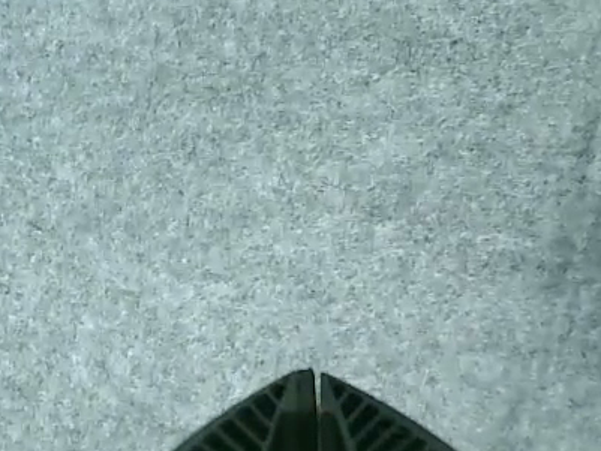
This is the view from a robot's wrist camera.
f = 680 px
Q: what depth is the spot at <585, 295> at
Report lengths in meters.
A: 0.202
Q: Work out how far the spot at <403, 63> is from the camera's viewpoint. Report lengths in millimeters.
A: 238
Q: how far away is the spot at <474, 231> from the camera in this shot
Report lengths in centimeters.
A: 22.0
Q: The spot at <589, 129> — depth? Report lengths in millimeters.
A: 209
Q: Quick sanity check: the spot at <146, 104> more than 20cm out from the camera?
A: Yes.
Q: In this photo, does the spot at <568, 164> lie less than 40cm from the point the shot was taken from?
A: Yes.
